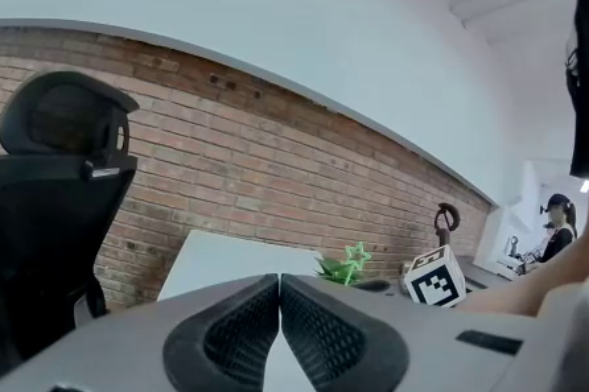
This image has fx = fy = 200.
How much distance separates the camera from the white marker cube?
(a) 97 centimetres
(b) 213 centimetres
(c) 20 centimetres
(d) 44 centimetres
(c)
